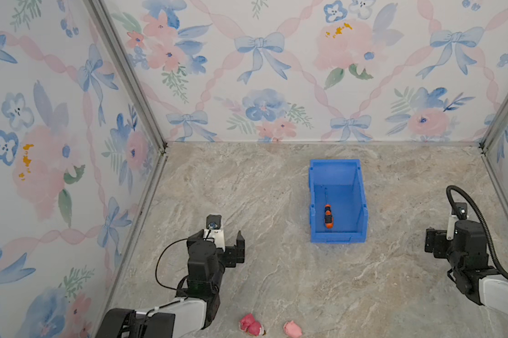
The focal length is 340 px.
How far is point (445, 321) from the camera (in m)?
0.844
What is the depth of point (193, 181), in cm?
112.7
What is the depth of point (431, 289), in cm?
89.5
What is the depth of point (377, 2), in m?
0.887
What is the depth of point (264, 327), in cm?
82.7
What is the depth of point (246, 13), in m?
0.906
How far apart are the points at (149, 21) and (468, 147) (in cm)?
109.9
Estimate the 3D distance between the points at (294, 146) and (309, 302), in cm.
55.7
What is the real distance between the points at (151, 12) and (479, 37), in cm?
89.4
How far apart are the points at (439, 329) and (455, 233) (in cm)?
26.8
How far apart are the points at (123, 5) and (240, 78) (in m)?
0.349
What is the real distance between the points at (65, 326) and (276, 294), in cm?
48.5
